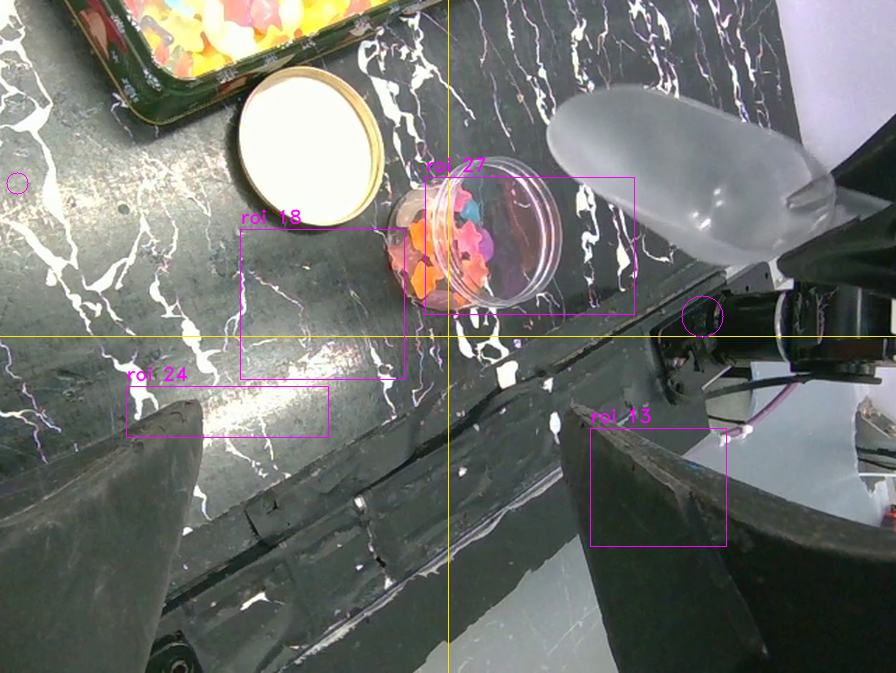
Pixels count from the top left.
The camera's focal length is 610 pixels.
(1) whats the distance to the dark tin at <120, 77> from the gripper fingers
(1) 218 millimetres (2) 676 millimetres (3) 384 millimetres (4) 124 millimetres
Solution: 1
